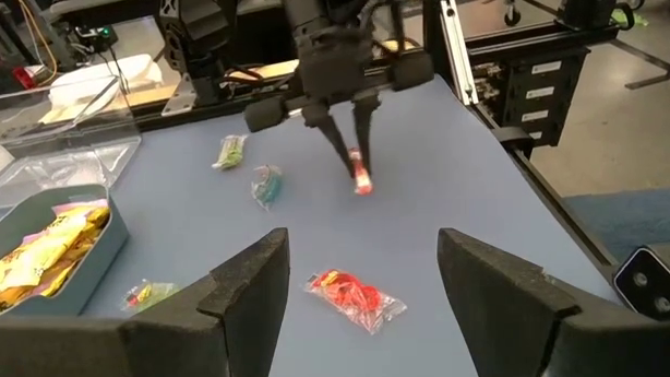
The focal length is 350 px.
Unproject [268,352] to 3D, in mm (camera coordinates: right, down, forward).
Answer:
(-16, 39, 84)

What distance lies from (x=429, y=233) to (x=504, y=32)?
0.449 meters

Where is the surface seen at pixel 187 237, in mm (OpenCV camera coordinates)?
(-154, 51, 364)

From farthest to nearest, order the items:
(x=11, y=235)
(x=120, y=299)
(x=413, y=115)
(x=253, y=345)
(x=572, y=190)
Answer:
(x=572, y=190) → (x=413, y=115) → (x=11, y=235) → (x=120, y=299) → (x=253, y=345)

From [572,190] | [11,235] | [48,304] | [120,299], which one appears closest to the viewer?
[48,304]

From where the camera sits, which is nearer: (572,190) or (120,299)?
(120,299)

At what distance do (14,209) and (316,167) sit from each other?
1.026 ft

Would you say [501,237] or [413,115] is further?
[413,115]

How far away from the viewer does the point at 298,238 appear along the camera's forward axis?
338mm

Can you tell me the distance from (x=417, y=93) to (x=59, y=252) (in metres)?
0.461

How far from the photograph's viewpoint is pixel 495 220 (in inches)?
12.48

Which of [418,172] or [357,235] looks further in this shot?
[418,172]

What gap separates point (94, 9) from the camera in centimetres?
83.3

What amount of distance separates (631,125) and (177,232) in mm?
2063

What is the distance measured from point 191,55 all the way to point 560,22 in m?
0.587

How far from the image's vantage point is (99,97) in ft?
1.443

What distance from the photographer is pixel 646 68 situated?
203.8 cm

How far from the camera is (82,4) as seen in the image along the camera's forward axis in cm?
82.9

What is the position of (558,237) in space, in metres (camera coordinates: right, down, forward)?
(0.185, 0.041, 0.293)

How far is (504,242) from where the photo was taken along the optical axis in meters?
0.298

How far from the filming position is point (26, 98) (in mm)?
534

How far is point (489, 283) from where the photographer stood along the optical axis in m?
0.078

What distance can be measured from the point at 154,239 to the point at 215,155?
149mm
